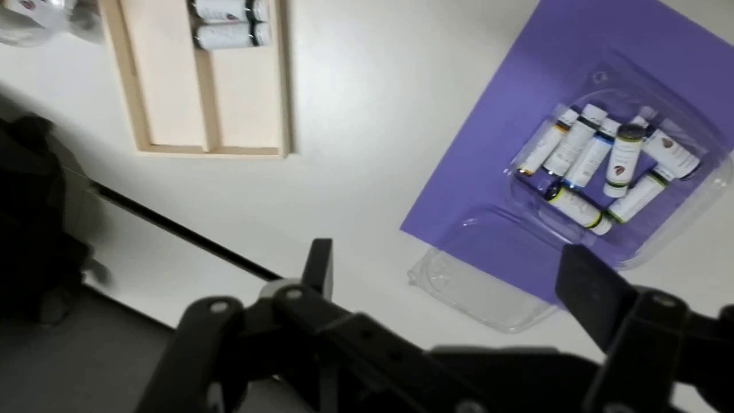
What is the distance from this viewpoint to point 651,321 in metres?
0.101

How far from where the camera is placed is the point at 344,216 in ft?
1.736

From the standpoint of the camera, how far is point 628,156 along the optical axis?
41.9cm

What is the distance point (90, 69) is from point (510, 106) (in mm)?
470

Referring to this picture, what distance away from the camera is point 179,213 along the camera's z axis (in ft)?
1.811

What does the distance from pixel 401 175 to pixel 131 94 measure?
32.0cm

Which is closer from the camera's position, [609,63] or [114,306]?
[609,63]

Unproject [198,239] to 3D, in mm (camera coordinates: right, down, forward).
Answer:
(-233, 42, 575)

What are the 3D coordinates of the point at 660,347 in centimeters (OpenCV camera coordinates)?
(6.2, 3.0, 8.9)

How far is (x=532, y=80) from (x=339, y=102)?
204 millimetres

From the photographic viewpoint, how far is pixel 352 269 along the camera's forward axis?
561mm

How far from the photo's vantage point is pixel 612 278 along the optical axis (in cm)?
12.8

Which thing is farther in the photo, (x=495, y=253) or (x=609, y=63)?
(x=495, y=253)

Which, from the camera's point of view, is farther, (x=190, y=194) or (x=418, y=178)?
(x=190, y=194)

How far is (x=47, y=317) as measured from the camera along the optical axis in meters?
0.545

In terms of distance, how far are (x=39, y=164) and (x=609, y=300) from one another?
1.912 feet

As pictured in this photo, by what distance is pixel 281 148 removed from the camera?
470mm
